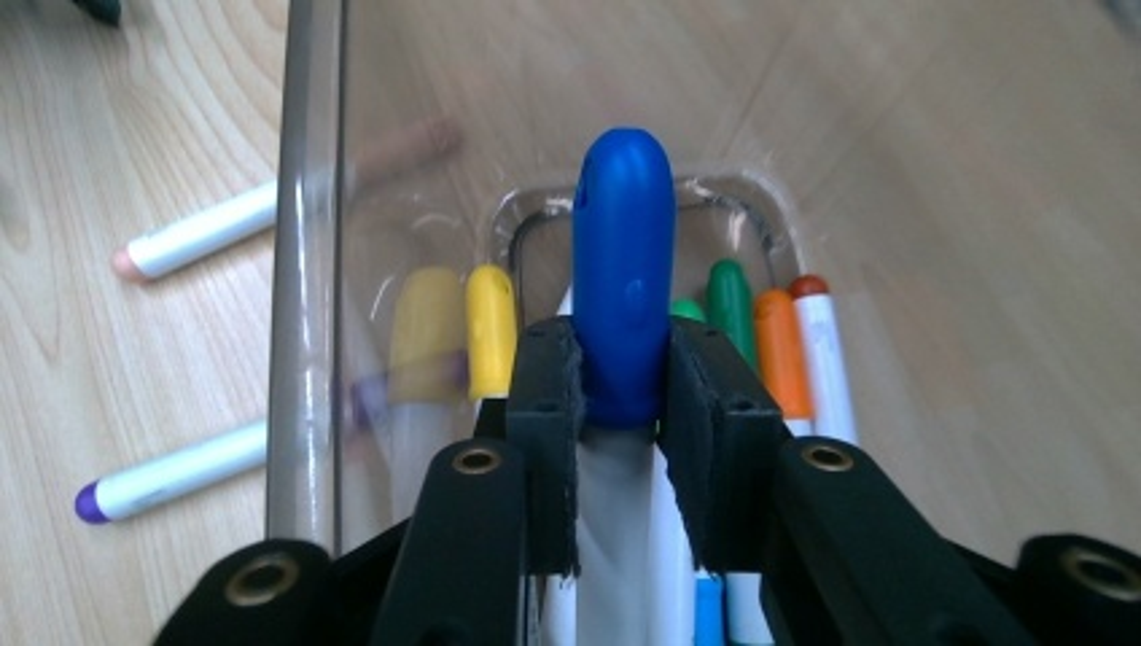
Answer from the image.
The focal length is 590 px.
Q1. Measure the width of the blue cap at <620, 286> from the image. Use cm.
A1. 1.6 cm

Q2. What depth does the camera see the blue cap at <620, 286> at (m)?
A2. 0.096 m

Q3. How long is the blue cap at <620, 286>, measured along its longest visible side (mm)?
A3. 50 mm

